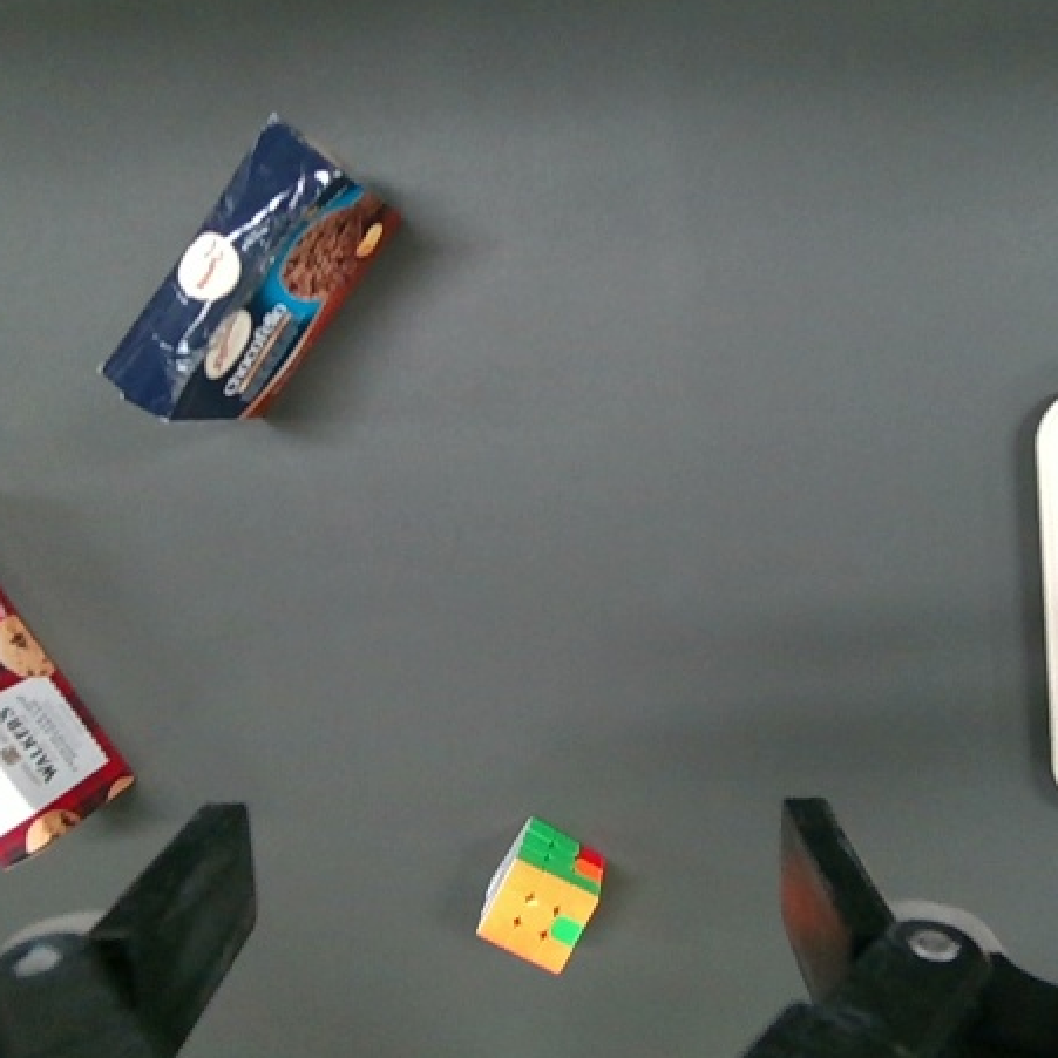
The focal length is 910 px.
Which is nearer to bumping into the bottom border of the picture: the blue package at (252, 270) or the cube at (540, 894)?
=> the cube
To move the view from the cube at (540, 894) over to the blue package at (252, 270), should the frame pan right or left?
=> left
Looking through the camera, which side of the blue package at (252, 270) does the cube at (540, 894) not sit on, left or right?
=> left
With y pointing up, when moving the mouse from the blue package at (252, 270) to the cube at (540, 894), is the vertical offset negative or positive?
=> negative
